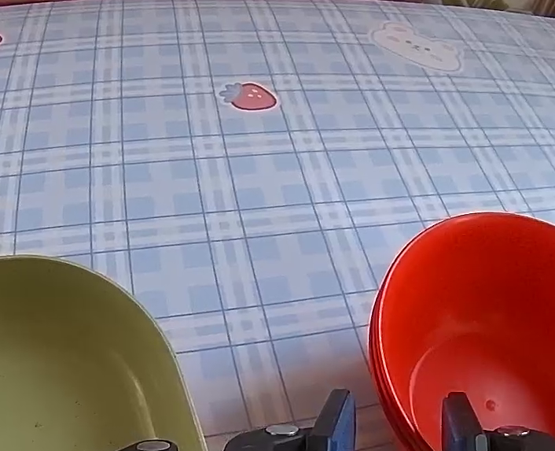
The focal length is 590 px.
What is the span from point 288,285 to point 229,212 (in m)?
0.043

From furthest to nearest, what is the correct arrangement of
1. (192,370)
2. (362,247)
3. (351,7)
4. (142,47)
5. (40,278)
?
(351,7), (142,47), (362,247), (192,370), (40,278)

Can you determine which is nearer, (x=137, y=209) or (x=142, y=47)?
(x=137, y=209)

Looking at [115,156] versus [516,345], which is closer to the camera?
[516,345]

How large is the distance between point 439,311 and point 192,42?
221 millimetres

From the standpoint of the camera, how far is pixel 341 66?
0.337 metres

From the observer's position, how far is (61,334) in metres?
0.176

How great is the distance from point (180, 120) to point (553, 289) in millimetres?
190

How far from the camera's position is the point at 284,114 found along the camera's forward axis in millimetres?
301

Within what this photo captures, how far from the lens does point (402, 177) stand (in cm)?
28.3

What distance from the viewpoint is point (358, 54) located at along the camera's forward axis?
1.151 ft

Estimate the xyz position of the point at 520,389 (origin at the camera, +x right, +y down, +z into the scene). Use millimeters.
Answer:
(86, 59, 192)

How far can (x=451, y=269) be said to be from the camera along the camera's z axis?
19.3 centimetres

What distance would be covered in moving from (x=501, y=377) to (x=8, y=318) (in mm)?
170

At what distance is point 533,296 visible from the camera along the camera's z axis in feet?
0.643

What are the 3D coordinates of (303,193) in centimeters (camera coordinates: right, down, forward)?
(1.1, -1.5, 26.7)

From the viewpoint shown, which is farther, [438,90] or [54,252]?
[438,90]

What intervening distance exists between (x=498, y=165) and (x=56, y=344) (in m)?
0.238

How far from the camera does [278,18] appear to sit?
1.207 feet

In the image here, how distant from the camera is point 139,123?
11.12 inches

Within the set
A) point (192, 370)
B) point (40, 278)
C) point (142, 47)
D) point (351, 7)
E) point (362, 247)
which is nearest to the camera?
point (40, 278)

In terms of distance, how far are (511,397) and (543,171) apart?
160 millimetres

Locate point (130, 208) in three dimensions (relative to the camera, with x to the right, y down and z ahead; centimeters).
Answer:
(-6.4, -0.8, 24.9)
